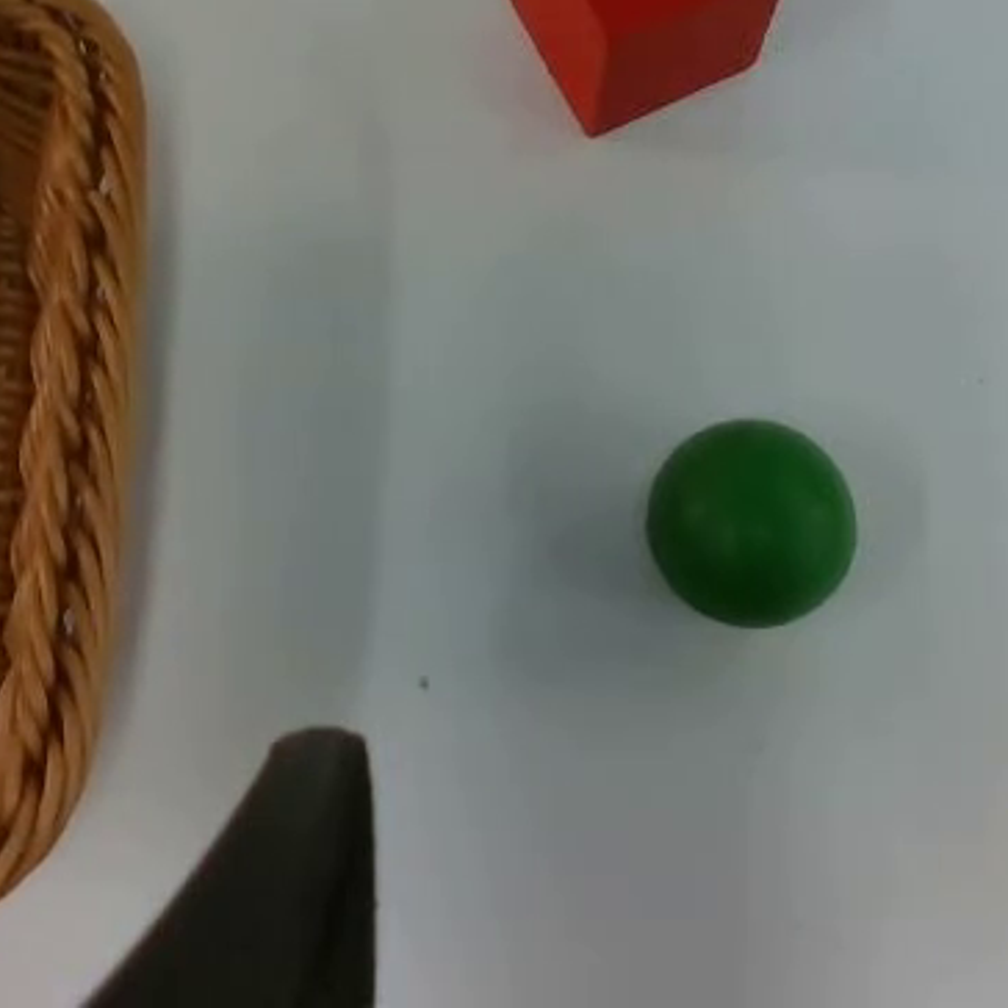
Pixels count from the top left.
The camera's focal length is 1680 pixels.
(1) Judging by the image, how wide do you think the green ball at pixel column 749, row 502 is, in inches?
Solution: 1.7 in
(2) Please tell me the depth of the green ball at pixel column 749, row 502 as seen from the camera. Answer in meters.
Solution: 0.345 m
